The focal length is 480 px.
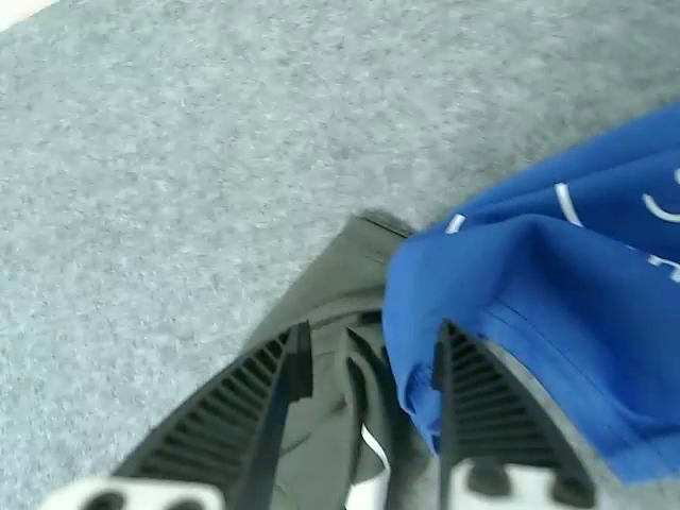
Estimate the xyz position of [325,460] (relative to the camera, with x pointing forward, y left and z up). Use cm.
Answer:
(20.7, 0.6, -8.8)

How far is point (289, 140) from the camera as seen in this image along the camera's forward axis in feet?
0.921

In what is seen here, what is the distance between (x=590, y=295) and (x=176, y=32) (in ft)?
0.993

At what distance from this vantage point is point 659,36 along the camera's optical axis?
0.695 ft

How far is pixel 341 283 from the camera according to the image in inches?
9.57

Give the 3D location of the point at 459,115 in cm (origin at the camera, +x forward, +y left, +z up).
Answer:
(24.2, -6.1, 7.1)

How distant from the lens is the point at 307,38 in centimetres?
28.5

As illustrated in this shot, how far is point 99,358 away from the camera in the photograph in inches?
12.52

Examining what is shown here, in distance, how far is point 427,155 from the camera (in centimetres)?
24.6

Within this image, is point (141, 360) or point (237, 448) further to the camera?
point (141, 360)

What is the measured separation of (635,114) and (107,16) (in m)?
0.358

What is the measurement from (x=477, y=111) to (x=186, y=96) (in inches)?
7.45

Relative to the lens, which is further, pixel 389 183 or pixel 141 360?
pixel 141 360

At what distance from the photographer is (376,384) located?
210 mm

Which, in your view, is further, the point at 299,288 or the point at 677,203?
the point at 299,288

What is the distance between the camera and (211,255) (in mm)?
292

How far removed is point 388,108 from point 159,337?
19.5 centimetres

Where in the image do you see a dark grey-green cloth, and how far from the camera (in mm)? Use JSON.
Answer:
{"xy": [340, 276], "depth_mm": 244}
